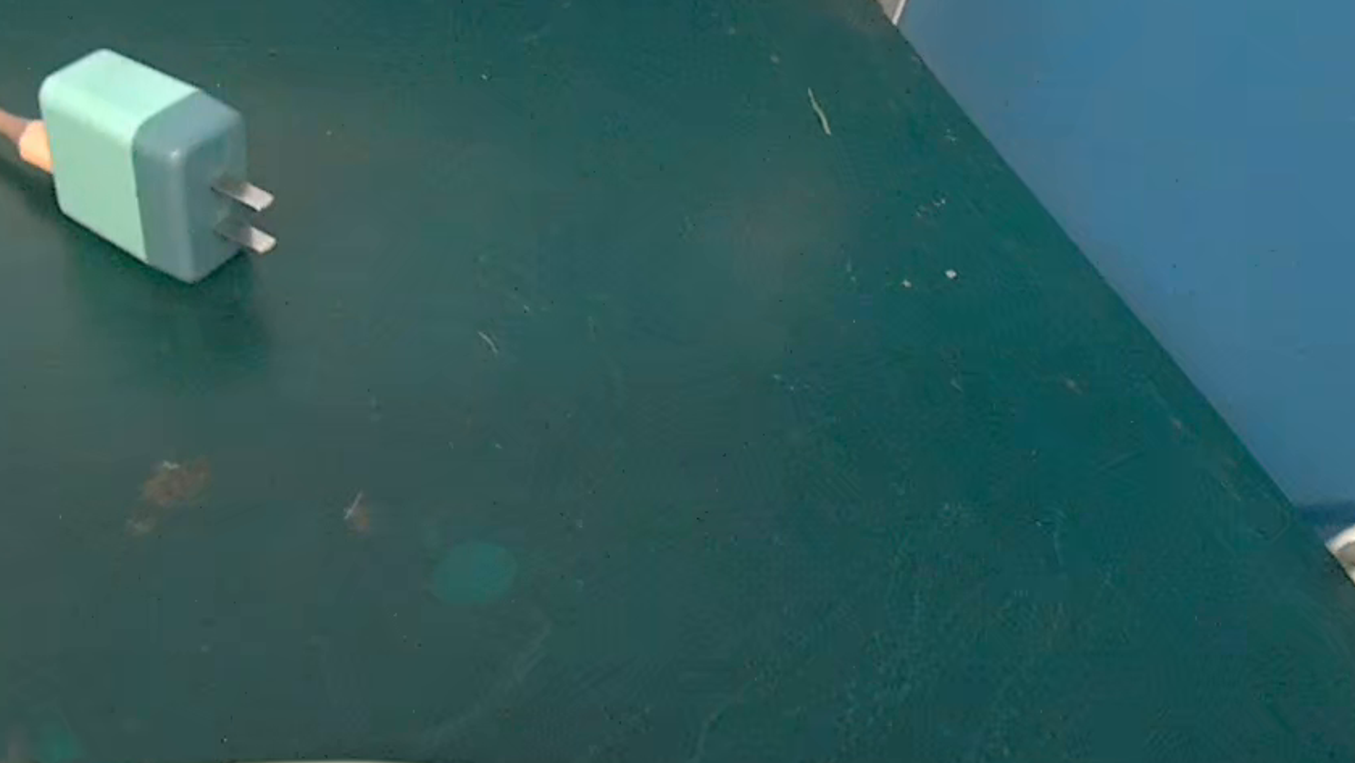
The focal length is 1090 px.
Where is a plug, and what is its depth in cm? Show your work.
Location: (141, 142)
Opposite edges: (113, 243), (200, 90)
Apparent size = sqrt((200 - 113)^2 + (243 - 90)^2) = 176 px
Actual size: about 4.4 cm
Depth = focal length * actual size / apparent size = 1090 * 4.4 / 176 = 27.2 cm
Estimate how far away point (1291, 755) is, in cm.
25.8
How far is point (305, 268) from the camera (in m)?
0.31
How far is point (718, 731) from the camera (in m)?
0.23
